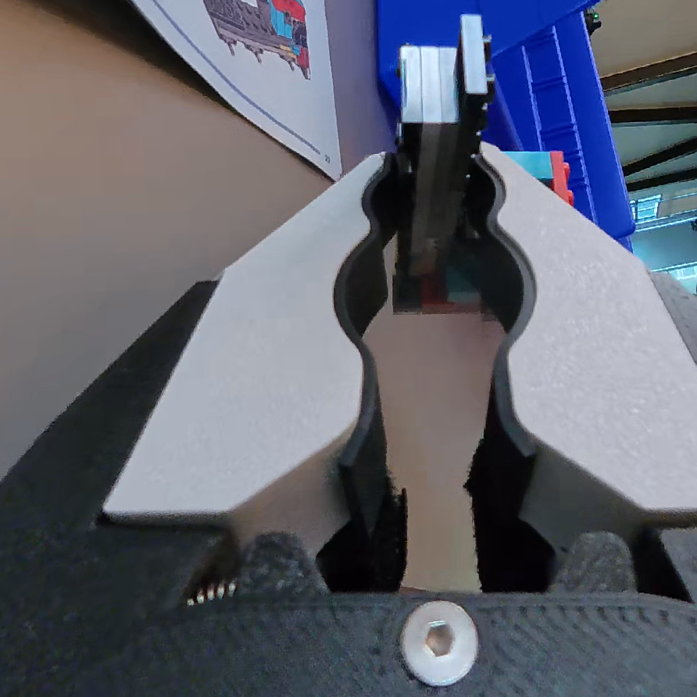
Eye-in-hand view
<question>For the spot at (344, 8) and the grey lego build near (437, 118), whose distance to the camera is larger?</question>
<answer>The spot at (344, 8) is farther.</answer>
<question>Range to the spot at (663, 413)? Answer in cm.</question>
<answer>Around 7.2 cm.</answer>
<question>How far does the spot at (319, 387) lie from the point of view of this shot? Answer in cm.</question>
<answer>I'd say 8.1 cm.</answer>
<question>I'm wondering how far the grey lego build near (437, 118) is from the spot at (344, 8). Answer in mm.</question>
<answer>Roughly 180 mm in a straight line.</answer>
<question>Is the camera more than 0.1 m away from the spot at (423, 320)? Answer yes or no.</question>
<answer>yes</answer>
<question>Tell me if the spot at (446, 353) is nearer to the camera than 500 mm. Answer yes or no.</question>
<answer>yes</answer>
